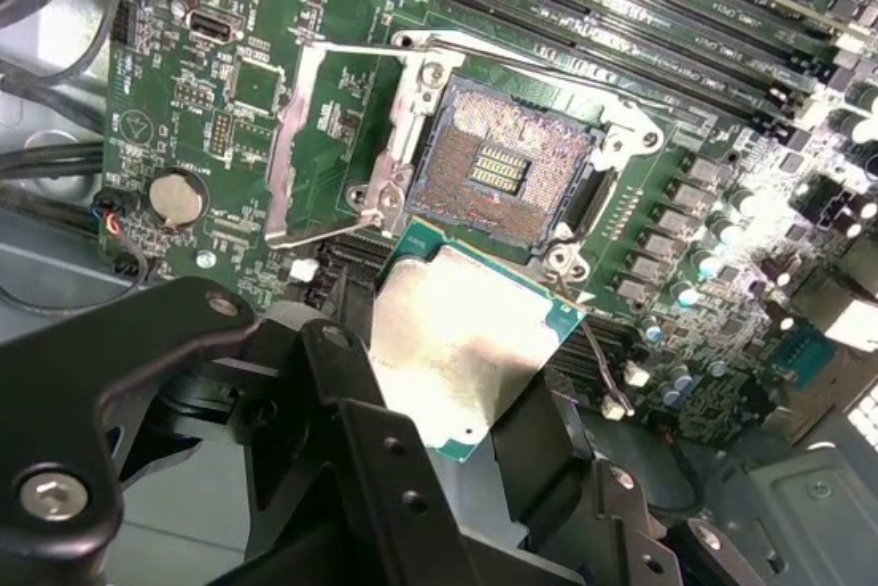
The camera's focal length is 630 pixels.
Operator: If the image centre were the origin and the x-axis pointed right, would the motherboard @ [689, 166]'s x value be positive or negative?
Robot: positive
Operator: Which way should the motherboard @ [689, 166] slide to reach the nearer side edge of the photo, right or left?
Robot: right
